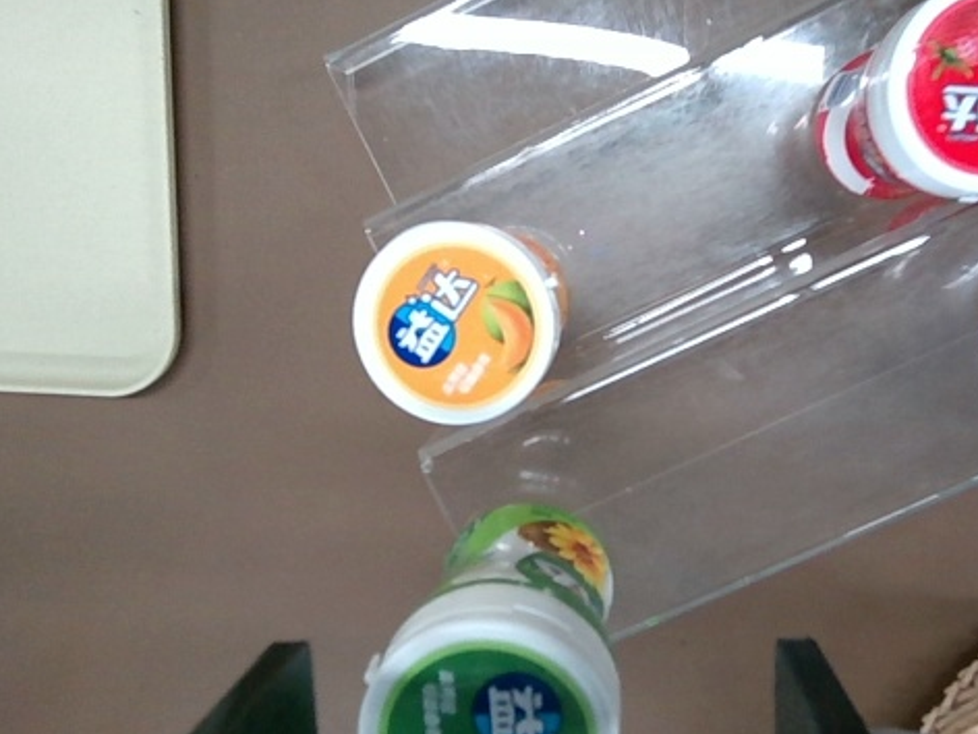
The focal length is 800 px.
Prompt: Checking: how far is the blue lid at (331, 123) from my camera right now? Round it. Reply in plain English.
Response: I can't answer that: there isn't a blue lid in the photo.

